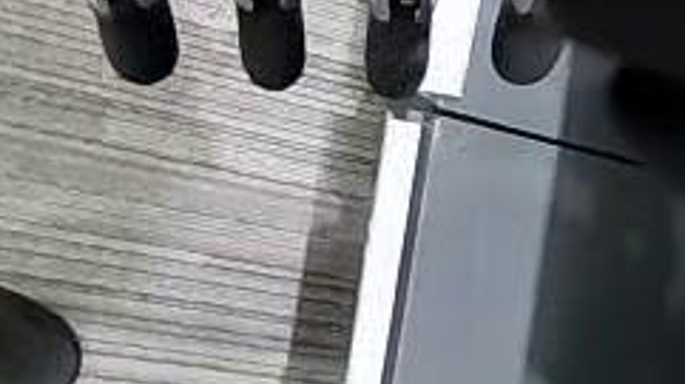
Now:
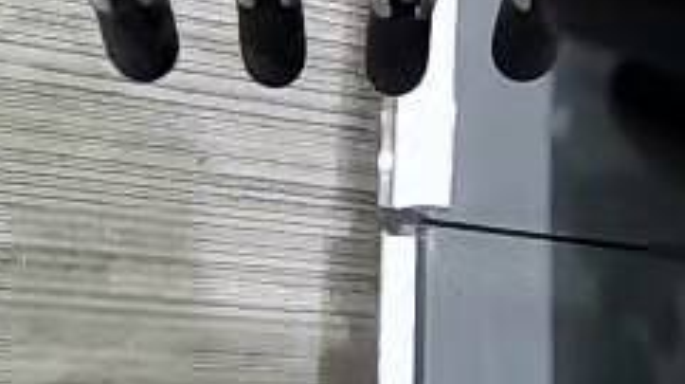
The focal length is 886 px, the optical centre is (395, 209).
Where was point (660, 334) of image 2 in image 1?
[654, 254]
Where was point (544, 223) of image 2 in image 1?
[550, 127]
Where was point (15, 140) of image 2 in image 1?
out of view
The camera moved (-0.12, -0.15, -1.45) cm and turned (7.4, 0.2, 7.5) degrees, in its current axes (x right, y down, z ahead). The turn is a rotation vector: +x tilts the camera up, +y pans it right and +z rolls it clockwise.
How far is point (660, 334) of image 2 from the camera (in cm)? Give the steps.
In image 1: (654, 254)
Lens distortion: small
Without the rotation = (654, 254) rotated by (-7.4, -0.2, -7.5) degrees = (665, 335)
Parallax in x = 665 − 660 = 5 px, too small to triangulate
Estimated depth ≈ 59.1 cm
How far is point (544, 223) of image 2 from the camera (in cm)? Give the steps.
In image 1: (550, 127)
Lens distortion: small
Without the rotation = (550, 127) rotated by (-7.4, -0.2, -7.5) degrees = (542, 222)
Parallax in x = 542 − 544 = -2 px, too small to triangulate
Estimated depth ≈ 57.3 cm
